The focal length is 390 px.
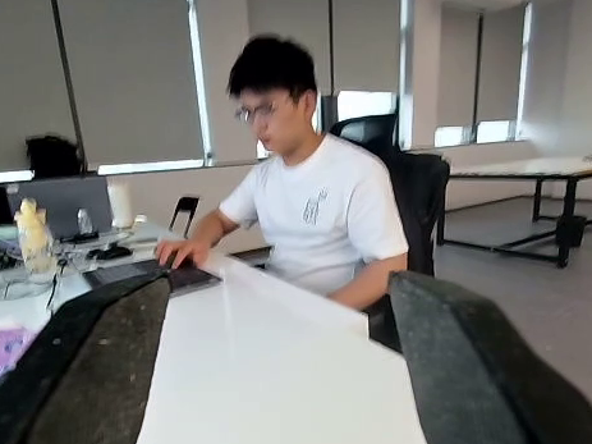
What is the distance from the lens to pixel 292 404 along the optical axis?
40.4 cm

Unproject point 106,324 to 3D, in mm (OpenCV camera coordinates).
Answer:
(-34, 18, 68)

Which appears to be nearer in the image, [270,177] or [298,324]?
[298,324]

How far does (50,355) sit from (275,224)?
3.278 ft

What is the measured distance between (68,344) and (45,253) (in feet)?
3.76

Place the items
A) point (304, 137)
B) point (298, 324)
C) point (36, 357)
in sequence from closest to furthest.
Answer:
1. point (36, 357)
2. point (298, 324)
3. point (304, 137)

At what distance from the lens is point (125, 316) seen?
0.246 ft

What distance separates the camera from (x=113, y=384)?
0.07 m

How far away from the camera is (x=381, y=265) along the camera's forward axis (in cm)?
88.5

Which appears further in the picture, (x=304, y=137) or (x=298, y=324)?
(x=304, y=137)

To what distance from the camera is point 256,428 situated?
371 mm

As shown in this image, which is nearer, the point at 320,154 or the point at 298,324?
the point at 298,324

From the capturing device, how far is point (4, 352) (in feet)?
1.48

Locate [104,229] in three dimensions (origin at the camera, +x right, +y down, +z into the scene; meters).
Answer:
(-0.743, 0.032, 1.499)

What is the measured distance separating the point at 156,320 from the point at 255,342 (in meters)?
0.48

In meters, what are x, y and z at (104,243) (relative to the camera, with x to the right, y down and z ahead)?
(-0.626, 0.072, 1.259)

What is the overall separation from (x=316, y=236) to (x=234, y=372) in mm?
544

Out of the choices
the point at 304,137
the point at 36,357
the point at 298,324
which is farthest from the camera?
the point at 304,137

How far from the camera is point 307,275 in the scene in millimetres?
1019

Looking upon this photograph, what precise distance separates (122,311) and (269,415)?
1.196 feet

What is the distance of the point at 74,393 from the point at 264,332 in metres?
0.54

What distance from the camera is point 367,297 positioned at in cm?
86.9

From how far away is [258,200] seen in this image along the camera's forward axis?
3.615 feet
